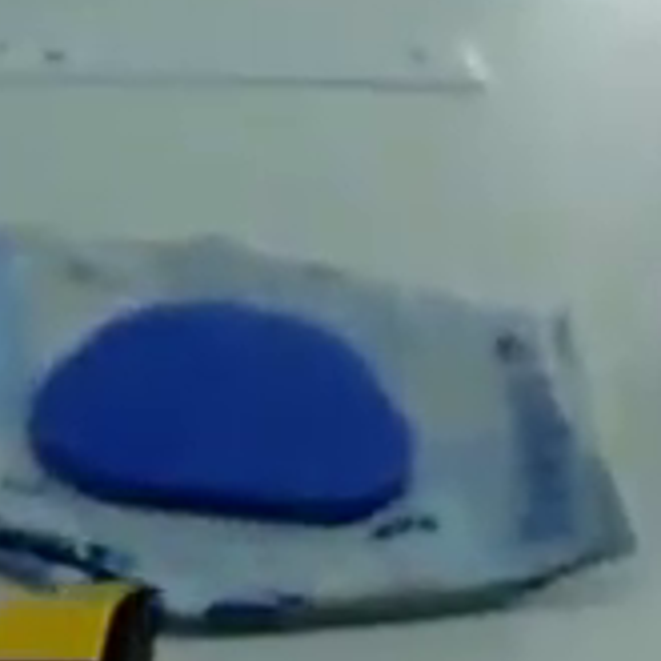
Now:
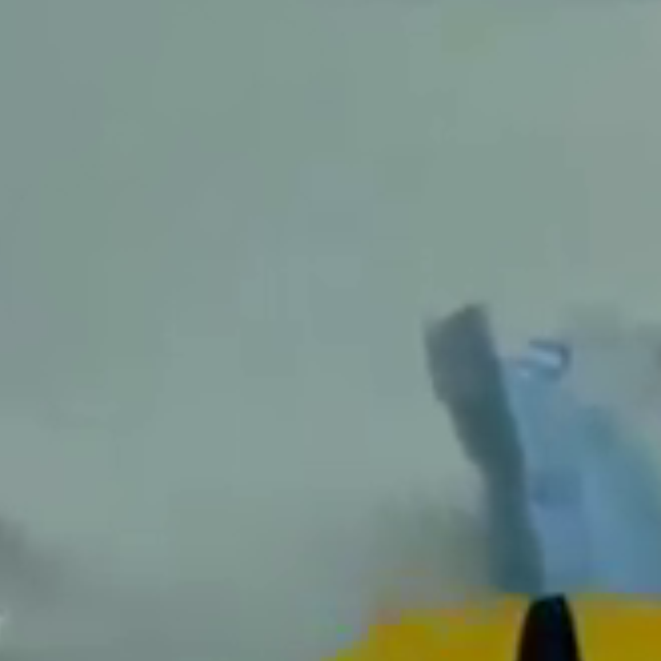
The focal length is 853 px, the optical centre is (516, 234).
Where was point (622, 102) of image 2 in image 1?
[260, 156]
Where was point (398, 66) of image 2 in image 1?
[73, 138]
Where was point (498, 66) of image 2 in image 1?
[156, 135]
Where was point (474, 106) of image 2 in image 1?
[133, 163]
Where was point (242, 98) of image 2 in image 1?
out of view
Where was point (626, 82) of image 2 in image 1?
[265, 142]
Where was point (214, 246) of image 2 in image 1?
out of view
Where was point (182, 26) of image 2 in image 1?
out of view
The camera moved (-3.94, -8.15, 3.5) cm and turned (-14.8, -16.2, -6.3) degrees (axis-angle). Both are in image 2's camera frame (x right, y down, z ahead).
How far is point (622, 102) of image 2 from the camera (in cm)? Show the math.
Match in image 1: (260, 156)
Lens distortion: too large to triangulate
Estimated depth: about 30.9 cm
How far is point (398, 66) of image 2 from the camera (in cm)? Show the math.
Match in image 1: (73, 138)
Lens distortion: too large to triangulate
Estimated depth: about 30.6 cm
